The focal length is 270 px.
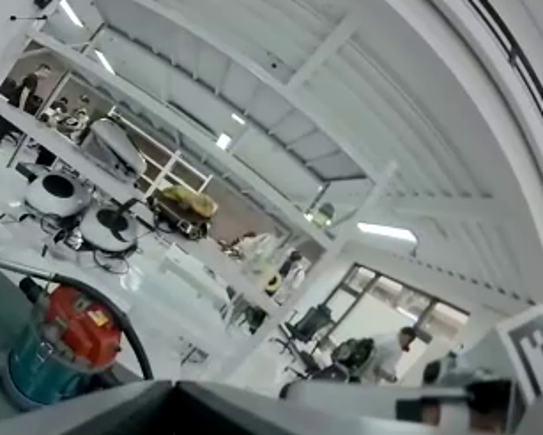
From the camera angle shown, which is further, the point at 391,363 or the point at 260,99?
the point at 391,363

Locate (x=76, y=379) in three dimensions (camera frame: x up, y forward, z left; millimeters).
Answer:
(-516, 581, 570)

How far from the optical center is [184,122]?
1.115m

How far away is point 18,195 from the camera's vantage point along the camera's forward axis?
97.0 centimetres

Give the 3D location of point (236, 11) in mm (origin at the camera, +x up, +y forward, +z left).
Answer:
(1918, 2232, 181)

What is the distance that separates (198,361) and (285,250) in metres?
1.089

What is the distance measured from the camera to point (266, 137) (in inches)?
71.92

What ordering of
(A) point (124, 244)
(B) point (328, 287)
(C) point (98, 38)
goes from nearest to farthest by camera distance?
(A) point (124, 244) → (C) point (98, 38) → (B) point (328, 287)

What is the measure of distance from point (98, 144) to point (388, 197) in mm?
3488

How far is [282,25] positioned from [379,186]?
5.529 feet

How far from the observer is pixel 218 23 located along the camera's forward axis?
249.7 cm

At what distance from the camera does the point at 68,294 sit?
58.7 cm

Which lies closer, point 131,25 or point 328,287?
point 131,25

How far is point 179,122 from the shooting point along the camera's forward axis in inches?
43.34

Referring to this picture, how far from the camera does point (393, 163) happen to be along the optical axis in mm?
1459

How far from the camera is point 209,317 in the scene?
158.5 centimetres

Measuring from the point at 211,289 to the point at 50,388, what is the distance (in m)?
1.400

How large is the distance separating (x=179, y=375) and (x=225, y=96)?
1913 mm

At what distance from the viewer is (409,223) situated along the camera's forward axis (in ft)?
11.948

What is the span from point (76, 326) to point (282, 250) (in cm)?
144.3

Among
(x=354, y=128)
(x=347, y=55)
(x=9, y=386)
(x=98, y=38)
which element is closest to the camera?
(x=9, y=386)

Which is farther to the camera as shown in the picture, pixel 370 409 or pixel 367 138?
pixel 367 138

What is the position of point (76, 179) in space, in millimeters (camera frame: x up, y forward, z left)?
(251, 1228, 1066)
